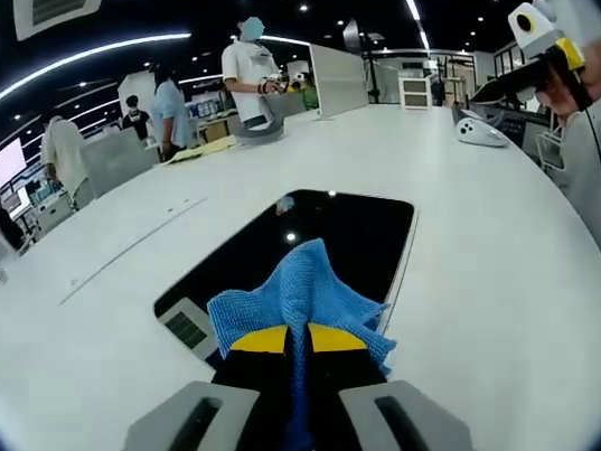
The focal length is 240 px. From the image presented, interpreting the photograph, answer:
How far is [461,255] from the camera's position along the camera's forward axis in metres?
0.16

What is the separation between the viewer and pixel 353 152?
444 millimetres

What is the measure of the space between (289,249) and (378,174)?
203 mm

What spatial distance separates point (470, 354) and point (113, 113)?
7232mm

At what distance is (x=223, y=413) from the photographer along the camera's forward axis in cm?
4.5

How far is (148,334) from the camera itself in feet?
0.46

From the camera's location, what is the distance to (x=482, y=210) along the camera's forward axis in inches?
8.11

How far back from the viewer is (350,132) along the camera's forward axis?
2.064ft

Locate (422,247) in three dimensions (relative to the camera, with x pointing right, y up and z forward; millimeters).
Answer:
(103, -19, 181)

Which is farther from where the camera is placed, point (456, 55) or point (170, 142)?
point (456, 55)

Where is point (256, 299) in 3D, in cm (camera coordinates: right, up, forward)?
(-2.5, -4.2, 12.9)

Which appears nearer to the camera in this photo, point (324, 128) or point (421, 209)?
point (421, 209)

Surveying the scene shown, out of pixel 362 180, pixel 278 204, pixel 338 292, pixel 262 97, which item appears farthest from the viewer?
pixel 262 97

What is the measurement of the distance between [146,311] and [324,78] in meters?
1.11

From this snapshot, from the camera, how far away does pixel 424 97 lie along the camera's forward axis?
1.05 metres

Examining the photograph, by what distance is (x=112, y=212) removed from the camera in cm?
42.0

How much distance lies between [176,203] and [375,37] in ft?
22.46
